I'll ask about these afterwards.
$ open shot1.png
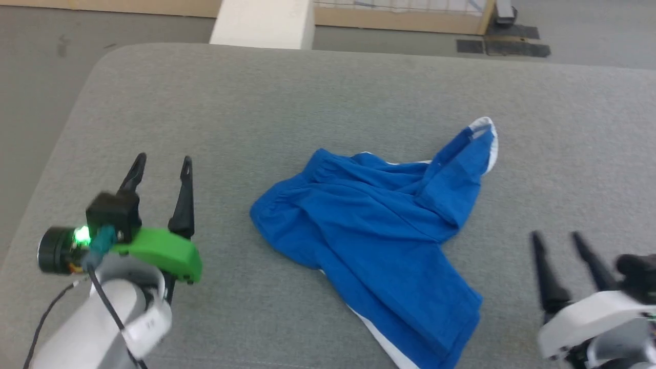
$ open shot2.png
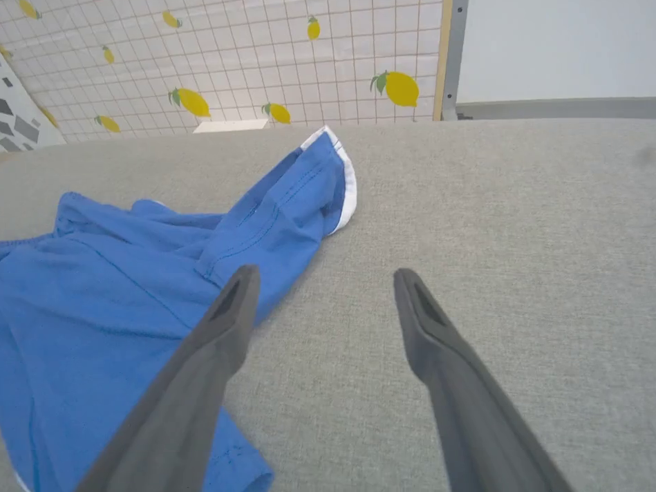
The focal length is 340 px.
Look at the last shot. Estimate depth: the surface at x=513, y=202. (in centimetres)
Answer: 29.0
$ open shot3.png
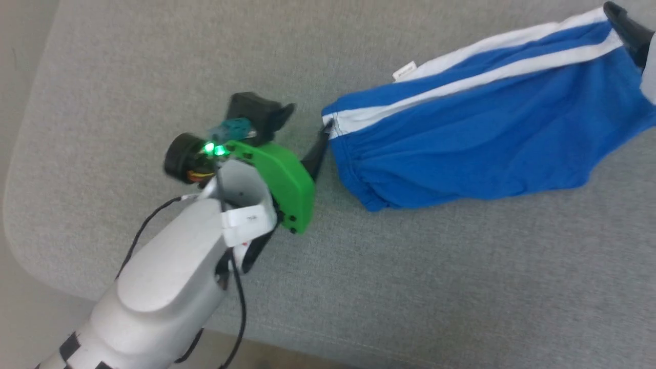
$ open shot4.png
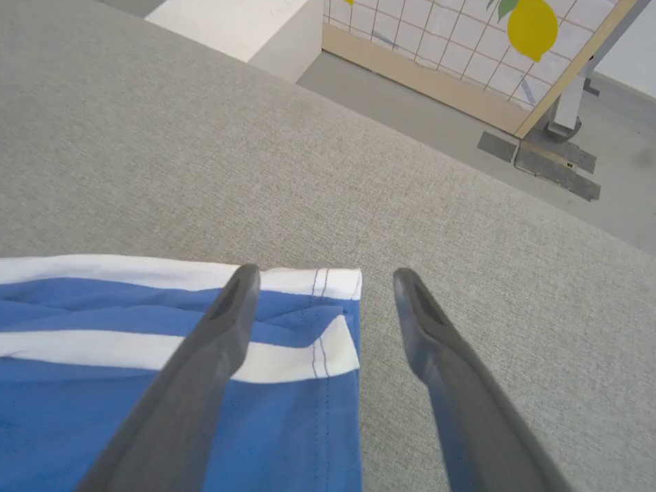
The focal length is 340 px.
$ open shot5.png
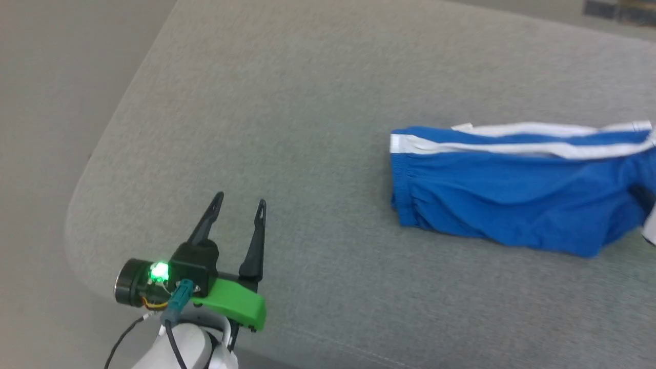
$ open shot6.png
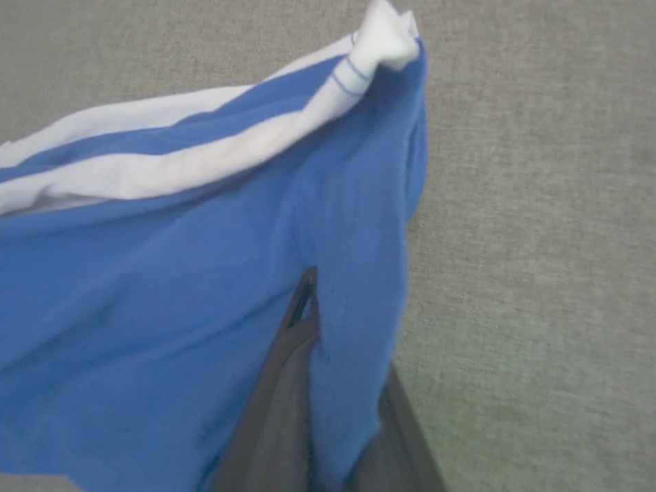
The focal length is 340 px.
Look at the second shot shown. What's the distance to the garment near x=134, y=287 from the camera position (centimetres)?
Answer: 23.0
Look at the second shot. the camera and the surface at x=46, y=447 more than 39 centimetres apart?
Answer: No
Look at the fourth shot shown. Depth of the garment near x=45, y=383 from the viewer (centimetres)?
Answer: 13.6
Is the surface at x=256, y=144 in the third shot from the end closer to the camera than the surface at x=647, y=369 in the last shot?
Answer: No
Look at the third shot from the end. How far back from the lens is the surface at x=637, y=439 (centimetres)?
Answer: 16.2
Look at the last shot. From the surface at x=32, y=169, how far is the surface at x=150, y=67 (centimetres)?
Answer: 7.4
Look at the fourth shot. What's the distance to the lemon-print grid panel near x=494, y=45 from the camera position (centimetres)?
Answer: 56.6
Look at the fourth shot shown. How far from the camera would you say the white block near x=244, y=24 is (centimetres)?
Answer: 57.0
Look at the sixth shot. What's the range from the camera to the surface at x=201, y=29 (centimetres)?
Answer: 16.1
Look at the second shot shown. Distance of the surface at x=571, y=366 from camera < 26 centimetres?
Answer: Yes
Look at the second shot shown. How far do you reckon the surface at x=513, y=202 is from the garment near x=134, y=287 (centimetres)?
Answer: 30.1
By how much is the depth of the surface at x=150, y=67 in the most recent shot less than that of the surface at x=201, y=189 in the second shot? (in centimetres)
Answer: 19.8
